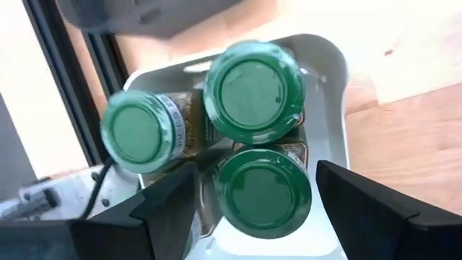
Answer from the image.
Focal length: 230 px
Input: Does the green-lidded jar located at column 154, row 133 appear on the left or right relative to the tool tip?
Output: Left.
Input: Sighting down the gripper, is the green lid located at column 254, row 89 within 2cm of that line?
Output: Nope.
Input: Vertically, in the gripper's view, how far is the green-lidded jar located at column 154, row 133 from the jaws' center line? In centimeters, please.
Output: 1.6cm up.
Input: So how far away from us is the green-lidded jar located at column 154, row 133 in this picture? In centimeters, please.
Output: 11.4cm.
